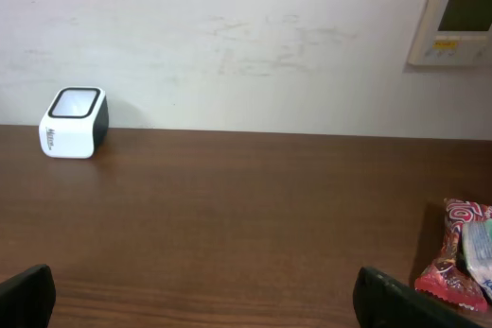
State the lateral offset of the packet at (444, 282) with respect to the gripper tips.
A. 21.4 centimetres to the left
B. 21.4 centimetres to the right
B

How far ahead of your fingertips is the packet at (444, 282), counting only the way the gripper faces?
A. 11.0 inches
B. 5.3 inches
B

